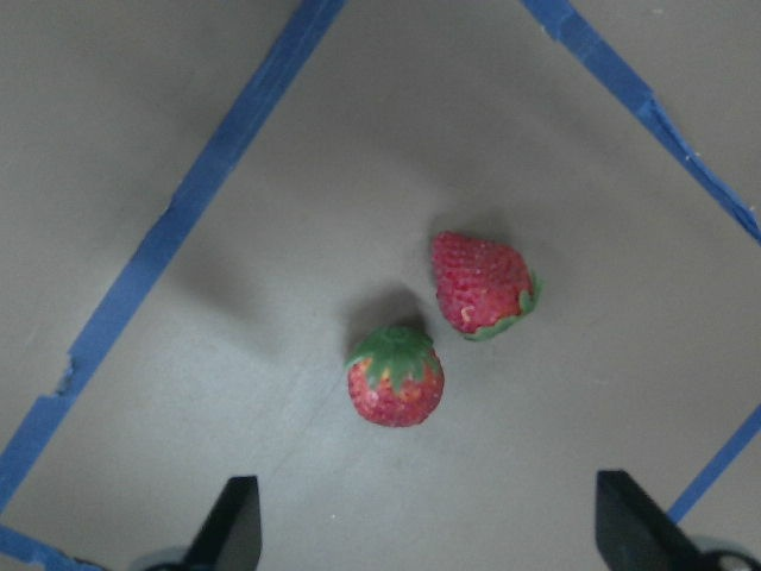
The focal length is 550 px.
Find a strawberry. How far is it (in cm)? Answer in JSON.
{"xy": [395, 368], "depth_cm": 16.7}
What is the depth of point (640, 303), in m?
0.207
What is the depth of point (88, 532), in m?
0.189
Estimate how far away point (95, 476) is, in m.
0.184
